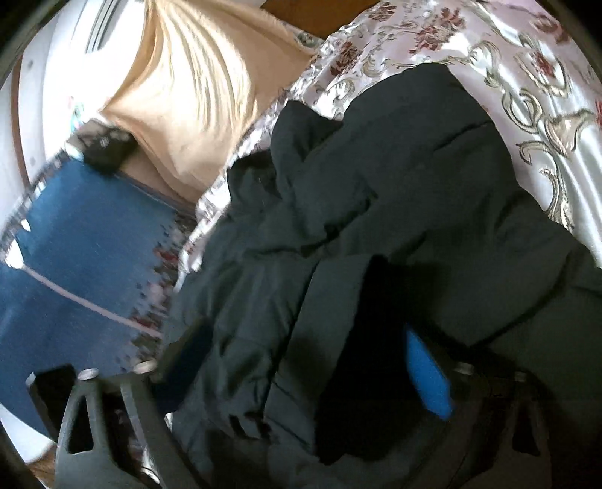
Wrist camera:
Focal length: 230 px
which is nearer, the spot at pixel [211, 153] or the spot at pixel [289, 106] The spot at pixel [289, 106]
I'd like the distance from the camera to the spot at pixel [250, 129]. About 83.6 cm
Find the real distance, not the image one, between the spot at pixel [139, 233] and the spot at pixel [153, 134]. About 70.1 cm
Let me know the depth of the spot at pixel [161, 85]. About 100.2 cm
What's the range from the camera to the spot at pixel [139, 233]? About 100.3 cm
